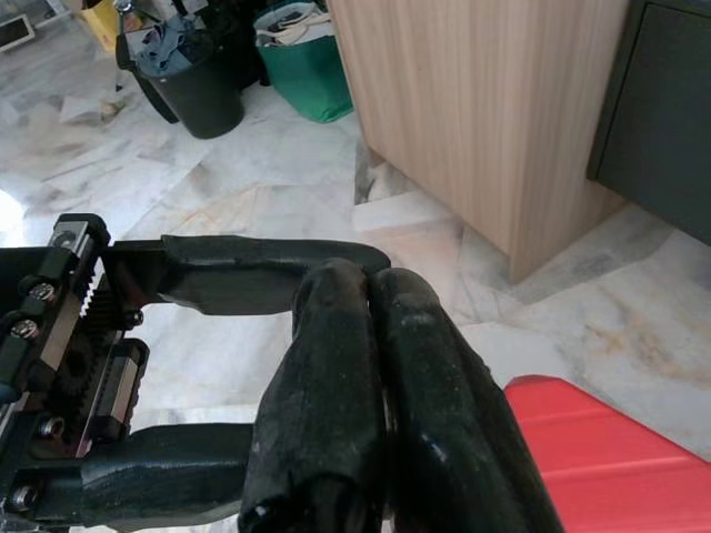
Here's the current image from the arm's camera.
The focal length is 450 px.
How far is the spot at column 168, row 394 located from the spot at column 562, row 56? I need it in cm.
101.5 centimetres.
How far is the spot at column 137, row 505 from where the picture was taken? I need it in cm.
9.4 centimetres.
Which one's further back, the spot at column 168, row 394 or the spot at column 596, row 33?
The spot at column 168, row 394.
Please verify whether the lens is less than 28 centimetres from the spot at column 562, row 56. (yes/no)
No.
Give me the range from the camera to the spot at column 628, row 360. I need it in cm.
83.5 centimetres.
